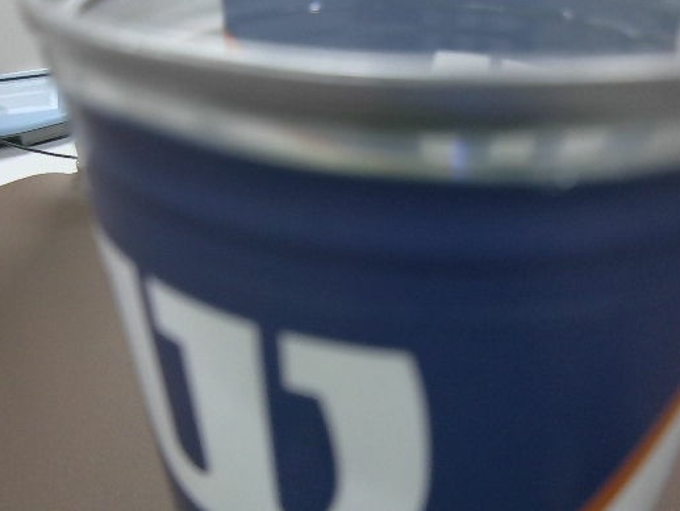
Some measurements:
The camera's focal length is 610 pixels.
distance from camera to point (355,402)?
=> 5.6 in
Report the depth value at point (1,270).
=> 15.3 in
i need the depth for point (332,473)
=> 5.5 in
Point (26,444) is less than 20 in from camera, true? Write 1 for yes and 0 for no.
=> 1
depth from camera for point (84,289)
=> 14.6 in
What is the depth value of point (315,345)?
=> 5.7 in
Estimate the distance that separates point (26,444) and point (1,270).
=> 5.9 in
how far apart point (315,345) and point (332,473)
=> 1.1 in
